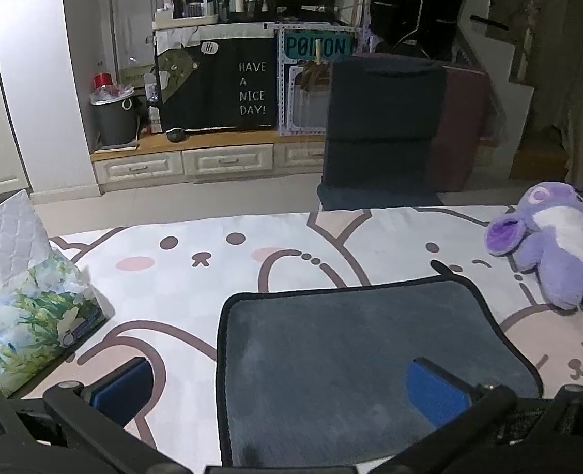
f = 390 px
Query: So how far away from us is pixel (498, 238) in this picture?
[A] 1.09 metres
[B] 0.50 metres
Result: [B] 0.50 metres
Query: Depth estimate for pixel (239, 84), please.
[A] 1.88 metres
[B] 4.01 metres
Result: [A] 1.88 metres
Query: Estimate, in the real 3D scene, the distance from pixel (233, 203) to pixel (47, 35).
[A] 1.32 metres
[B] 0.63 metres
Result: [A] 1.32 metres
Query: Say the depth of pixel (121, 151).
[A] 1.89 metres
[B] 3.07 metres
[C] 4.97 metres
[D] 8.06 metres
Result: [A] 1.89 metres
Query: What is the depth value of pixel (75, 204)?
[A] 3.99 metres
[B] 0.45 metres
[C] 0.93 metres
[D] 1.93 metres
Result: [D] 1.93 metres
